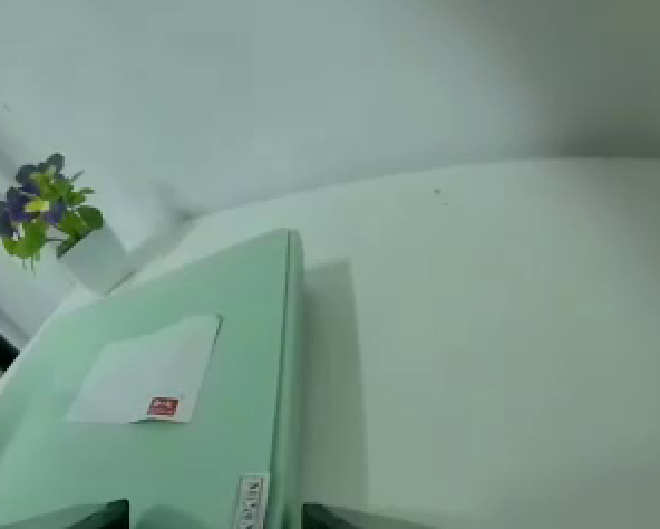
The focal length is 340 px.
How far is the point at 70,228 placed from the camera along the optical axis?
26.6 cm

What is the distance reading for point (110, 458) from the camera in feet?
0.290

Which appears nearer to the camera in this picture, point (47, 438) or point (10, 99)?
point (47, 438)

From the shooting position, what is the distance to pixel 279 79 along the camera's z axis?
0.953 ft

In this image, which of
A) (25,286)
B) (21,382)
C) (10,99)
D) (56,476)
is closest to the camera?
(56,476)

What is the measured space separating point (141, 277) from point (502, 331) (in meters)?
0.314

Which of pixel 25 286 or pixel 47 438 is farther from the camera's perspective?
pixel 25 286

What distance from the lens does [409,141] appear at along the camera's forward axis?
0.307 metres

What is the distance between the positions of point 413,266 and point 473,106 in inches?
6.10

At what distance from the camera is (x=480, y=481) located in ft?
0.387

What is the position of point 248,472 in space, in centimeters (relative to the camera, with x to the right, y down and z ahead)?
(-2.1, 6.1, 8.6)

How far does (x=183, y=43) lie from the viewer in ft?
0.904

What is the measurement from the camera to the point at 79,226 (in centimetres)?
27.3

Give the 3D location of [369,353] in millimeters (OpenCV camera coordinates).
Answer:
(22, 46, 179)

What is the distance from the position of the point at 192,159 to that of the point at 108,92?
0.398 ft

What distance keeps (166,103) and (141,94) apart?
30mm

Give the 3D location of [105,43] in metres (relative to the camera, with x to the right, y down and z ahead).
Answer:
(-0.200, -0.237, 0.274)

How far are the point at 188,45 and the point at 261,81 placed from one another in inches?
2.99

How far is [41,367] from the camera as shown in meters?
0.131

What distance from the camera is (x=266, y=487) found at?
0.083 meters

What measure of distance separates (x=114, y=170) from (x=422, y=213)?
353 mm

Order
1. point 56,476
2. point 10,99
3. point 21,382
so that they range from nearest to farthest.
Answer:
point 56,476 → point 21,382 → point 10,99

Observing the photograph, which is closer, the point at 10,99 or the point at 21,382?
the point at 21,382
